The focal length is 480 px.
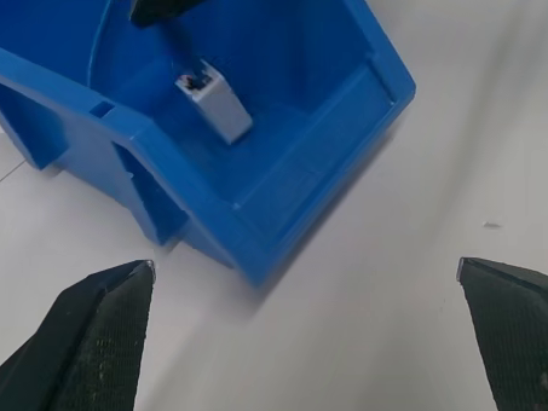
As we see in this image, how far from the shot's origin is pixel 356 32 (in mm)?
200

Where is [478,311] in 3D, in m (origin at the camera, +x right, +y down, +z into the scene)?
(0.041, 0.021, 0.095)

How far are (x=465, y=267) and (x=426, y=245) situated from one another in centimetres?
9.3

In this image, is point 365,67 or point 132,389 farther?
point 365,67

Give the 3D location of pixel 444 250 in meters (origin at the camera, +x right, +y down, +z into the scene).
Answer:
(0.068, 0.018, 0.189)

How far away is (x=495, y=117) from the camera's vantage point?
0.230 metres

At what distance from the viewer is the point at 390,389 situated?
0.155m

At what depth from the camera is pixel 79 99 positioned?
16.2 cm

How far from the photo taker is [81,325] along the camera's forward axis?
0.227ft

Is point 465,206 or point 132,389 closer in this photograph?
point 132,389

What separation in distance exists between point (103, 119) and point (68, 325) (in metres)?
0.100

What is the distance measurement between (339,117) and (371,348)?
8.9 cm

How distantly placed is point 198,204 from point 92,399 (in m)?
0.093

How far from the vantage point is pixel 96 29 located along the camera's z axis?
0.250 m

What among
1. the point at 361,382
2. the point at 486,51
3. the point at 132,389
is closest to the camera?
the point at 132,389

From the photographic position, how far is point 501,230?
0.190m

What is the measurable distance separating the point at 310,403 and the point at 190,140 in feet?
0.486

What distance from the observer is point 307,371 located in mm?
164

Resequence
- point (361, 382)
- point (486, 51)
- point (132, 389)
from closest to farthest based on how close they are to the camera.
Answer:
point (132, 389)
point (361, 382)
point (486, 51)

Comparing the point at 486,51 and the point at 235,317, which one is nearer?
the point at 235,317

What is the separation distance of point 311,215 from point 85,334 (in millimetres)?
121

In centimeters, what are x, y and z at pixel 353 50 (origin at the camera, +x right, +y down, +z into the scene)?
(3.4, -6.6, 20.6)

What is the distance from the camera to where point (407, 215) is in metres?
0.202
